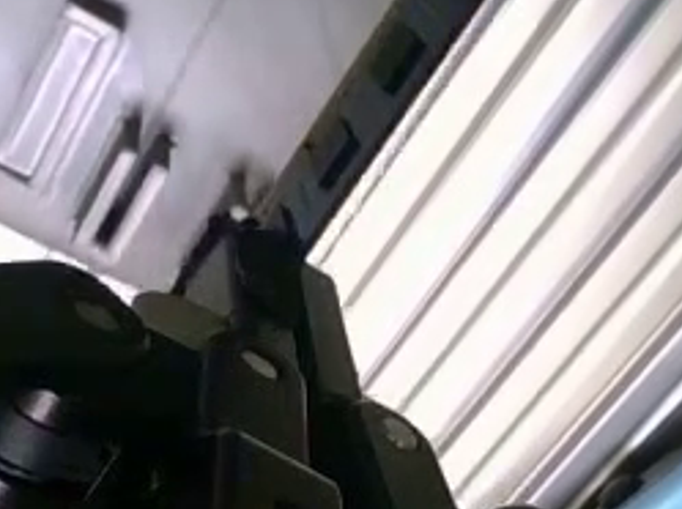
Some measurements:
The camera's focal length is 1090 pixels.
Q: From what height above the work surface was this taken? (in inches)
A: 13
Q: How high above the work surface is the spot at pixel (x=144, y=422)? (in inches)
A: 9
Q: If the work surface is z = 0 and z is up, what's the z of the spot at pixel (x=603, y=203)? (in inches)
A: 0
